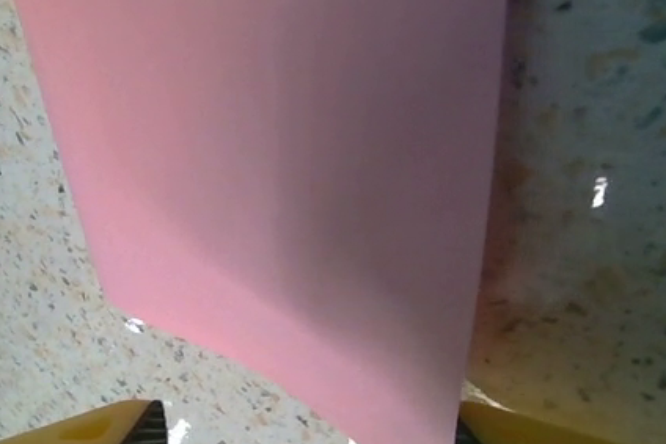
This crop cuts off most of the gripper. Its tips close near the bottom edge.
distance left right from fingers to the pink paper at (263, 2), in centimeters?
0.5 cm to the left
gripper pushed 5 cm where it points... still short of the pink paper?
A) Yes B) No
B
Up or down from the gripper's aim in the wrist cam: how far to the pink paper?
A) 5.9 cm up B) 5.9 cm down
A
